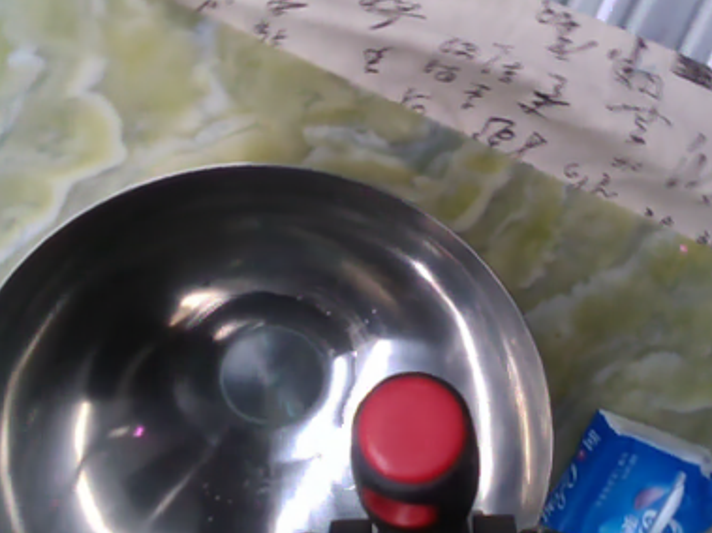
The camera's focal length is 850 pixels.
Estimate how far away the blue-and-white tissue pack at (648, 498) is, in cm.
57.6
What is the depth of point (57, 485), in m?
0.400
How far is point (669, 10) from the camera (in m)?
0.528
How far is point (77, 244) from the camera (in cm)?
37.7
